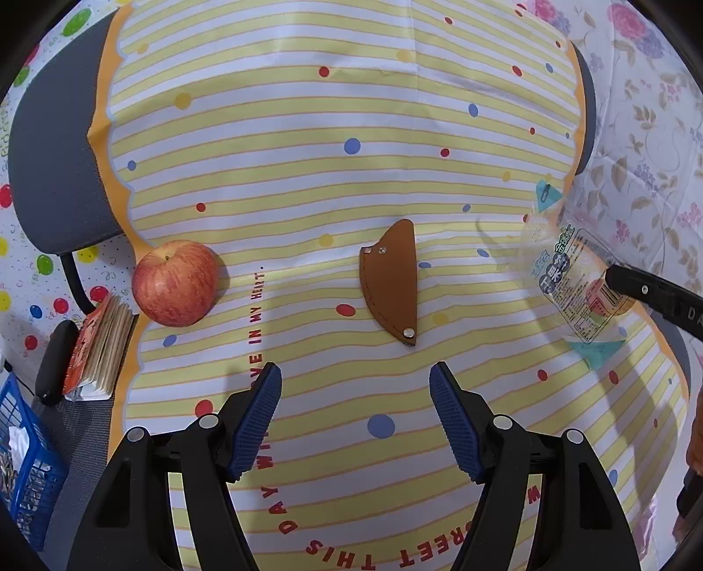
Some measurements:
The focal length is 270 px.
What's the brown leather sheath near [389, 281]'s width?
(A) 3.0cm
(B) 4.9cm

(B) 4.9cm

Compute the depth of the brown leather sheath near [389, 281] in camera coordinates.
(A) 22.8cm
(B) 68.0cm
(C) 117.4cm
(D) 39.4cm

(A) 22.8cm

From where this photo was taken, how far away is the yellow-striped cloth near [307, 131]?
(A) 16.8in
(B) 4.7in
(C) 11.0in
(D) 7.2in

(D) 7.2in

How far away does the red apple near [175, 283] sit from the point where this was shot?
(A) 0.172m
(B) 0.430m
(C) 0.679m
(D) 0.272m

(A) 0.172m

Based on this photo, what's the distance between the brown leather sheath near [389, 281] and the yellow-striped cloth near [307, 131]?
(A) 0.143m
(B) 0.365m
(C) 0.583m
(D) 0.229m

(A) 0.143m

